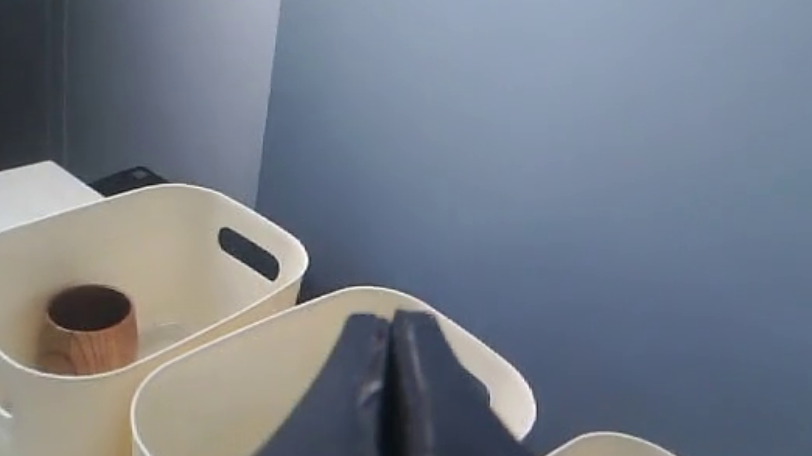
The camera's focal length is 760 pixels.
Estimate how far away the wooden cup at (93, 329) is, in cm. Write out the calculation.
True size ~ 7.3 cm
Endpoints: (42, 329), (136, 329)
Apparent size = 136 - 42 = 94 px
Depth = focal length * true size / apparent size = 760 * 7.3 / 94 = 59.0 cm
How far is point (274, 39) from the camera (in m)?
1.14
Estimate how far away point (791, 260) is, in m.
0.72
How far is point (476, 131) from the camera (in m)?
0.92
